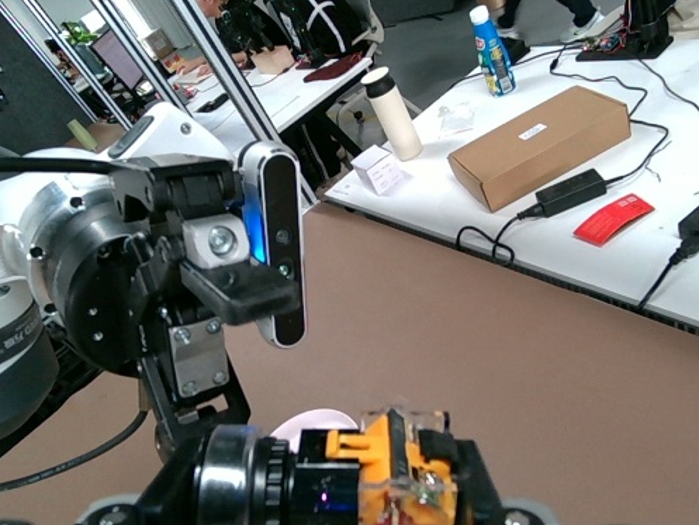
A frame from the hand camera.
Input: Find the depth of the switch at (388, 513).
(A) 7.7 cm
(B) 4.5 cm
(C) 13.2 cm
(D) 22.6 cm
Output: (C) 13.2 cm
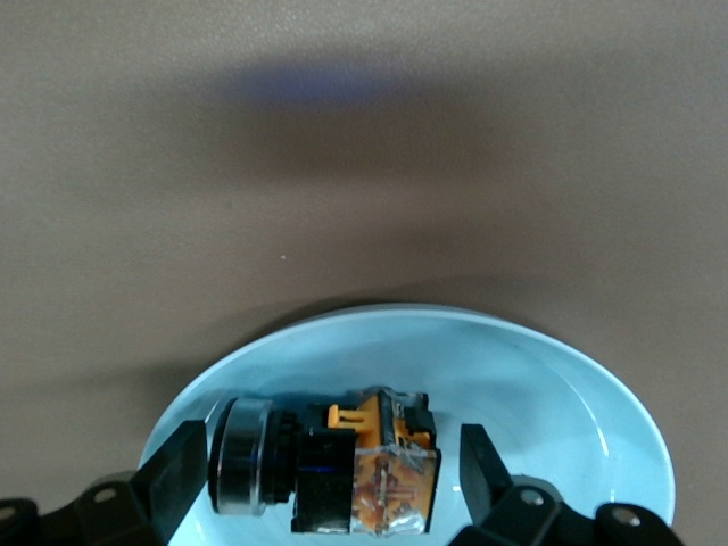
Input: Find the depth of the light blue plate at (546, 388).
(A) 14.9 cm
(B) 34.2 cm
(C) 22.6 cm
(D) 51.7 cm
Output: (A) 14.9 cm
